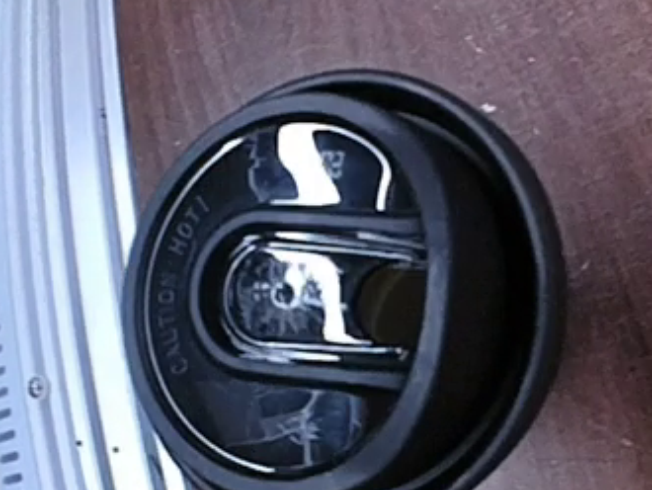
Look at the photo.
**Question:** What's the z-distance of point <222, 81> from the camera? A rough figure will do.
**Answer:** 28 cm

**Question:** I'm wondering how far point <437, 228> is from point <575, 87>. A rough figure will do.
**Answer:** 15 cm

**Question:** the depth at point <575, 87>? A rough figure will do.
**Answer:** 22 cm

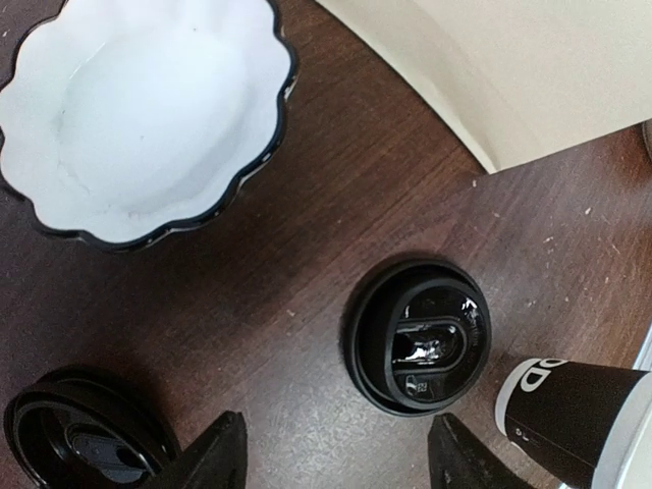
**Question:** What's the z-distance of point <176, 323> from the camera? A rough figure will do.
**Answer:** 15 cm

**Question:** I'm wondering how far point <319, 127> is from point <424, 43>. A rough figure will do.
**Answer:** 7 cm

**Question:** the depth at point <104, 59>? A rough figure will do.
**Answer:** 13 cm

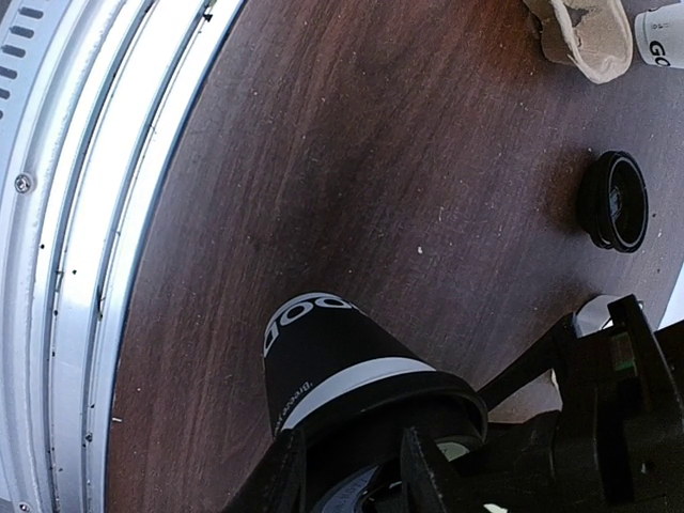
**Question:** What's the z-distance of point <633, 384> from the camera? A rough figure will do.
**Answer:** 6 cm

**Question:** I'm wondering how far point <107, 88> is from point <633, 384>. A rough figure will do.
**Answer:** 23 cm

**Question:** the depth at point <96, 247>? A rough figure will do.
**Answer:** 16 cm

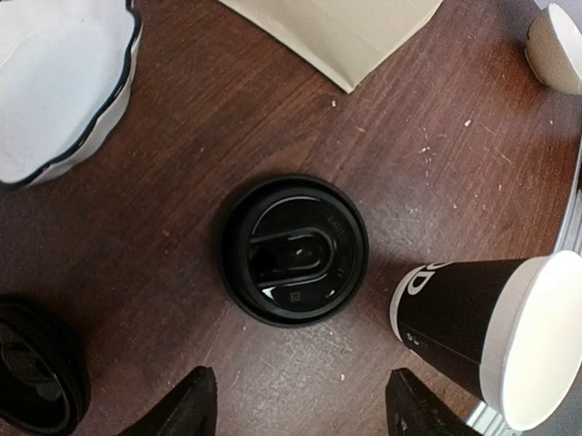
**Question:** What's the z-distance of point <56, 95> from the camera? A rough figure will do.
**Answer:** 13 cm

**Question:** I'm wondering how far point <206, 278> is from point <232, 78>. A rough figure will do.
**Answer:** 12 cm

**Question:** the depth at point <234, 262>? A rough figure will do.
**Answer:** 15 cm

